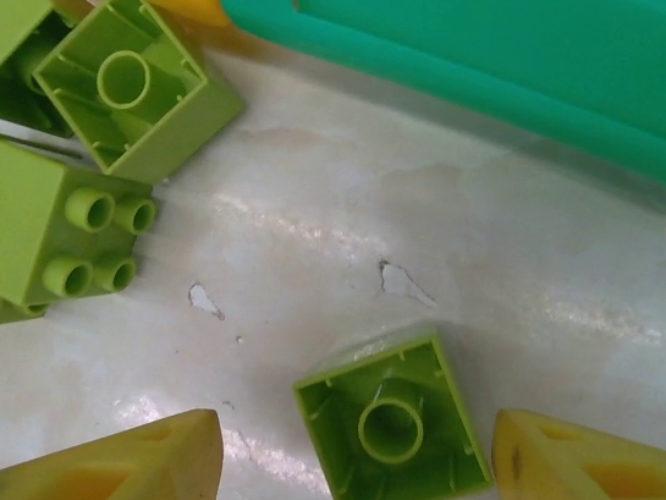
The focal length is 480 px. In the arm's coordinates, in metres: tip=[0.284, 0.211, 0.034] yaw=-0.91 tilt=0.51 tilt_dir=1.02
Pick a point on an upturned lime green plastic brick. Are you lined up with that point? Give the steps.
Upturned lime green plastic brick: at (391, 438)
Spot straight below the gripper: (363, 422)
Gap right in the image ≈ 0.006 m
Gap up in the image ≈ -0.004 m
Image right, in the arm's axes = (cos(yaw), sin(yaw)) = (cos(-0.91), sin(-0.91)) = (0.614, -0.790)
Image up, in the arm's axes = (-sin(yaw), cos(yaw)) = (0.790, 0.614)
Move = gap right * image right + gap up * image up = 0.006 * (0.614, -0.790) + (-0.004) * (0.790, 0.614) = (0.001, -0.007) m
New position = tip + move = (0.284, 0.211) + (0.001, -0.007) = (0.285, 0.204) m
Length of the move = sqrt(0.001^2 + (-0.007)^2) = 0.007 m
Lined up (within 0.02 m)? 0.007 < 0.02, so yes
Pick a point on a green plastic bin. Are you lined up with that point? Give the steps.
Green plastic bin: at (515, 27)
Spot straight below the gripper: (363, 422)
Gap right in the image ≈ 0.027 m
Gap up in the image ≈ 0.069 m
Image right, in the arm's axes = (cos(yaw), sin(yaw)) = (cos(-0.91), sin(-0.91)) = (0.614, -0.790)
Image up, in the arm's axes = (-sin(yaw), cos(yaw)) = (0.790, 0.614)
Move = gap right * image right + gap up * image up = 0.027 * (0.614, -0.790) + 0.069 * (0.790, 0.614) = (0.071, 0.021) m
New position = tip + move = (0.284, 0.211) + (0.071, 0.021) = (0.355, 0.232) m
Length of the move = sqrt(0.071^2 + 0.021^2) = 0.074 m
Lined up (within 0.02 m)? 0.074 >= 0.02, so no
